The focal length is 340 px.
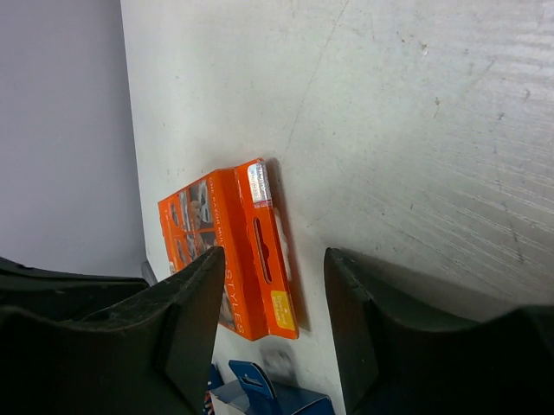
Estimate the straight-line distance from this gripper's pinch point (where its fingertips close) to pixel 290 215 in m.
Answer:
0.03

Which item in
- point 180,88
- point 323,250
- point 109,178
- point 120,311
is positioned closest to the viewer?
point 120,311

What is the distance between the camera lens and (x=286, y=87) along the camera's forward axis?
16.0 cm

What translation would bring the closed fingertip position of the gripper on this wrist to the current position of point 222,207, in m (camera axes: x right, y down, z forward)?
(-0.026, -0.018, 0.041)

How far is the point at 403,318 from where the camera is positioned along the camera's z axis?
6.9 cm

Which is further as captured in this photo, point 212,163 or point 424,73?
point 212,163

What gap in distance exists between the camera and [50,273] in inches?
8.80

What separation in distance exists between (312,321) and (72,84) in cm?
50.1

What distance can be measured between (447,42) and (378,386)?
0.292 ft

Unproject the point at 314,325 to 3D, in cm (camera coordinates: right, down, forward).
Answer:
(2.0, 6.1, 17.4)

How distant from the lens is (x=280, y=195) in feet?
0.59

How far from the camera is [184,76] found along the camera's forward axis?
276mm

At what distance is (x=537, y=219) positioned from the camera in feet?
0.27

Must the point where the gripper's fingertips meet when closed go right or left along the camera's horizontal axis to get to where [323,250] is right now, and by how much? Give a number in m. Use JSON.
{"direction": "right", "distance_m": 0.025}

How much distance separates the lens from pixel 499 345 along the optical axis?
3.7 centimetres

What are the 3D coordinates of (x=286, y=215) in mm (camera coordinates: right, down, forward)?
(6, 5, 179)

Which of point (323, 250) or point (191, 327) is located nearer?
point (191, 327)

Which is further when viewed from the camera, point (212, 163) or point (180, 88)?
point (180, 88)

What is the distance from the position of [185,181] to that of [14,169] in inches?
13.51

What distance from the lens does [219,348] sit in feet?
1.07

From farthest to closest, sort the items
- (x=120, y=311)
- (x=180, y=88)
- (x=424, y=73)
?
(x=180, y=88) → (x=424, y=73) → (x=120, y=311)

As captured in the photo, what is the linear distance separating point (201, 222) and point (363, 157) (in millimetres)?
130

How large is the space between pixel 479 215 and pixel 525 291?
22 millimetres

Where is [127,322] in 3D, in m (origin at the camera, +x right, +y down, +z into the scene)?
(-0.029, 0.023, 0.067)

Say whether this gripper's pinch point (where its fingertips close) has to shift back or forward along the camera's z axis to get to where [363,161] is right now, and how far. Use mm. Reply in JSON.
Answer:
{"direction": "back", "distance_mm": 23}

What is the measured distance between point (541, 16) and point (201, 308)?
115 millimetres

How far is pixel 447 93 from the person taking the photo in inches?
3.73
